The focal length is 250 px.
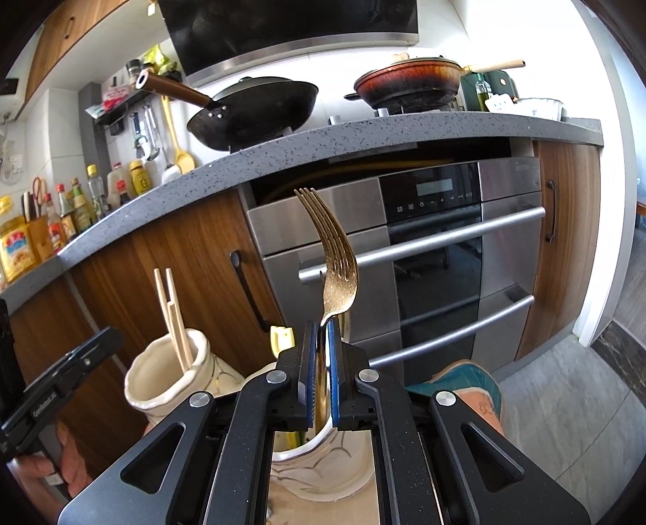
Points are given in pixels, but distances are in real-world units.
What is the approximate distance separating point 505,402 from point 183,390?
2.901ft

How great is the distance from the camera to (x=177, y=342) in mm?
169

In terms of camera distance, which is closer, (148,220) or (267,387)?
(267,387)

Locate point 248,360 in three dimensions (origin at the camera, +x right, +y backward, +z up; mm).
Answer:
(-148, -449, -185)

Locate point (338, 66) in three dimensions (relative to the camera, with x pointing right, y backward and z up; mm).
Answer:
(55, -700, 742)

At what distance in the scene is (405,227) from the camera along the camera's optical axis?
377mm

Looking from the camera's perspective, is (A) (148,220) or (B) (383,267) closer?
(A) (148,220)

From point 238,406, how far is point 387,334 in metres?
0.432

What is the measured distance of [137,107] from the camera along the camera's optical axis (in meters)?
0.610

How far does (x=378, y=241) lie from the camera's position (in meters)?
0.382

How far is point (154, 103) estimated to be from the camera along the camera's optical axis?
62.8 cm

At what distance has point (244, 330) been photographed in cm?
42.1

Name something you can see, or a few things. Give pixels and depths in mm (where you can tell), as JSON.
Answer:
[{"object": "gold fork", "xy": [336, 275]}, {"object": "lower-centre vase", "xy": [323, 456], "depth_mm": 116}]

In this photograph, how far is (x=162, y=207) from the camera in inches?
11.76

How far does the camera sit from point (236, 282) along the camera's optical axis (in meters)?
0.385

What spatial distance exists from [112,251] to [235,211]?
265 millimetres

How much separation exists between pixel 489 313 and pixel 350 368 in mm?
541

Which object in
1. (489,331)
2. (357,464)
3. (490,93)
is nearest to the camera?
(357,464)
